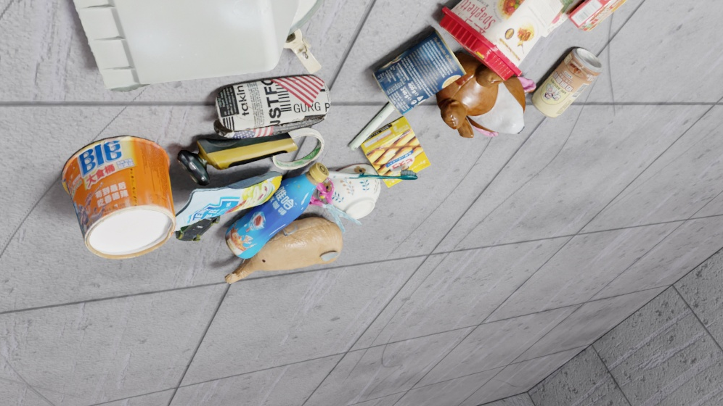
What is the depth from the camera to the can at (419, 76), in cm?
94.8
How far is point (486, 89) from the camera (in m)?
0.97
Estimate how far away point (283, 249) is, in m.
1.17
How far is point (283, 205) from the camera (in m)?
1.08
